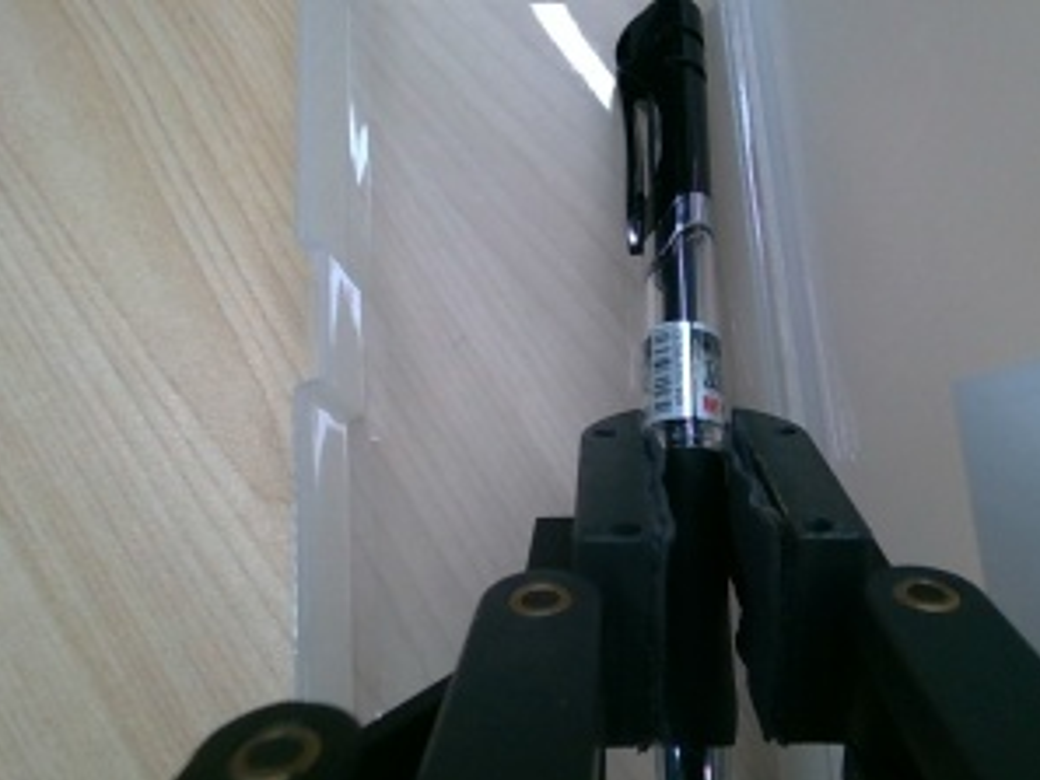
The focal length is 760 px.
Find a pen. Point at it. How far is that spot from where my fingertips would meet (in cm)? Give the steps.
Where the fingertips would meet: pixel (685, 463), depth ≈ 11.2 cm
Pen: pixel (660, 47), depth ≈ 12.1 cm
Forward = object depth − fingertip depth = 12.1 − 11.2 = 0.9 cm
Right of the fingertips ≈ -0.3 cm
Down from the fingertips ≈ -6.6 cm
Distance = √(forward² + right² + down²) = √(0.9² + (-0.3)² + (-6.6)²) = 6.7 cm
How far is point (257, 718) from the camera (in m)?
0.060
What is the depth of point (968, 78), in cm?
15.1
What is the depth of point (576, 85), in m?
0.144
